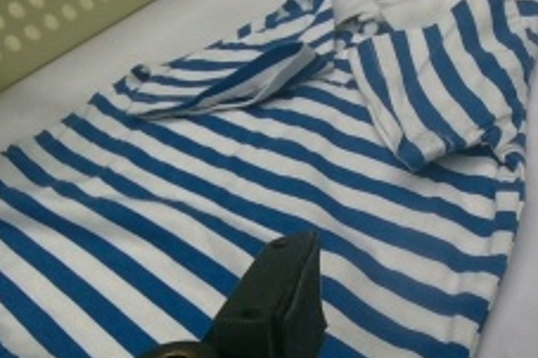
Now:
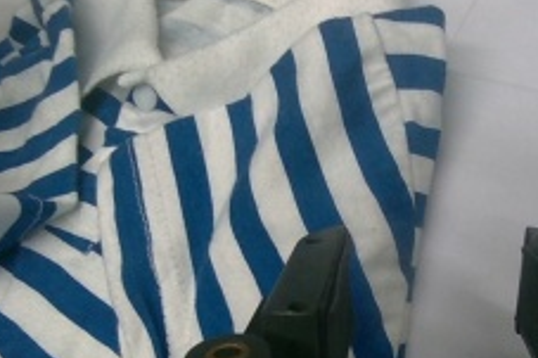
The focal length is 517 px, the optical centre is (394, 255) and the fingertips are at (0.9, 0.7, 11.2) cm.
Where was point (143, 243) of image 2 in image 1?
[380, 78]
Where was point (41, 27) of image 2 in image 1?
[306, 0]
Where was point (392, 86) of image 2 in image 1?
[517, 13]
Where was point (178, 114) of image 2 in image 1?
[396, 30]
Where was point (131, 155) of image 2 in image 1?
[371, 45]
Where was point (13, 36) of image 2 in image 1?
[284, 8]
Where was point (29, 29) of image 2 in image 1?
[294, 5]
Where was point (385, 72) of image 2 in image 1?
[514, 6]
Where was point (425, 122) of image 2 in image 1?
[534, 30]
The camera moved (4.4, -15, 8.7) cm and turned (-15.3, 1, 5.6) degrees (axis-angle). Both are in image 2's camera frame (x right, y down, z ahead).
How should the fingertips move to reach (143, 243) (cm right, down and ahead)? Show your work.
Same point in image 1: (380, 78)
Lens distortion: small
Without the rotation = (380, 78) rotated by (15.3, -1, -5.6) degrees = (341, -93)
Disparity in y = -93 - 243 = -336 px
Pixels from centre = -93 - 255 = -348 px
Depth = (focal length * move down - pixels from centre * move ahead) / disparity = (517 * (-15) - (-348) * 8.7) / (-336) = (-7755 - (-3027.6)) / (-336) = -4727.4 / (-336) = 14.1 cm
Right of the camera = (x - centre x) * depth / focal length = (143 - 394) * 14.1 / 517 = -6.8 cm
Down from the camera = (y - centre y) * depth / focal length = (243 - 255) * 14.1 / 517 = -0.3 cm
Offset = (right, down, depth) - fingertips = (-6.8, -0.3, 14.1) - (0.9, 0.7, 11.2) = (-7.7, -1.0, 2.9) cm
If I closed now, would that point be between the fingertips? no
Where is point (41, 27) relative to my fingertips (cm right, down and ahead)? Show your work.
Same point in image 1: (306, 0)
Lens distortion: small
Without the rotation = (306, 0) rotated by (15.3, -1, -5.6) degrees = (241, -191)
Disparity in y = -191 - 27 = -218 px
Pixels from centre = -191 - 255 = -446 px
Depth = (focal length * move down - pixels from centre * move ahead) / disparity = (517 * (-15) - (-446) * 8.7) / (-218) = (-7755 - (-3880.2)) / (-218) = -3874.8 / (-218) = 17.8 cm
Right of the camera: about -12.3 cm
Down from the camera: about -8.0 cm
Offset = (right, down, depth) - fingertips = (-12.3, -8.0, 17.8) - (0.9, 0.7, 11.2) = (-13.2, -8.7, 6.6) cm
If I closed now, would that point be between the fingertips? no
